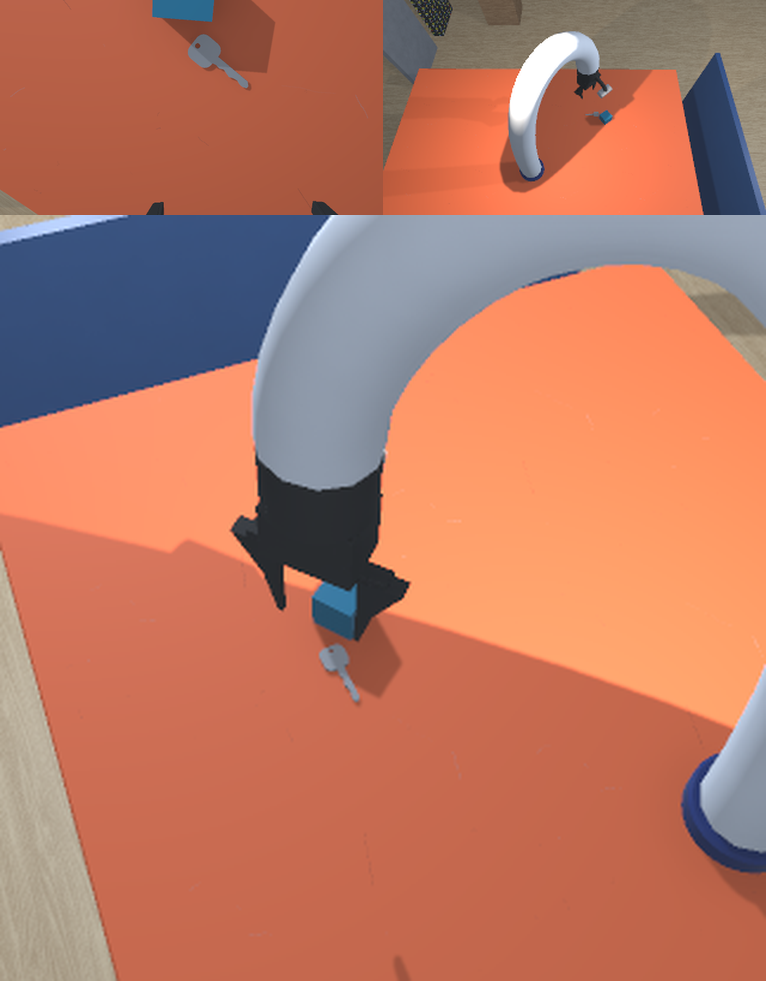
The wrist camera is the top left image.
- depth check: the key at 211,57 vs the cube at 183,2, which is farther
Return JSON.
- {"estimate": "key"}
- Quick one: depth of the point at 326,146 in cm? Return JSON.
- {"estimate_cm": 21.9}
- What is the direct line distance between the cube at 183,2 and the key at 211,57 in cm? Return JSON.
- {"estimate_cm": 5.3}
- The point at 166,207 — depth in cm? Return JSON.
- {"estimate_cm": 24.6}
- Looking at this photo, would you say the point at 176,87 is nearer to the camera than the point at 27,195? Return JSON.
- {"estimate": true}
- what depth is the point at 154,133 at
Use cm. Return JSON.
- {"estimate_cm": 22.2}
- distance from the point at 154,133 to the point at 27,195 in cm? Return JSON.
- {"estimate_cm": 14.3}
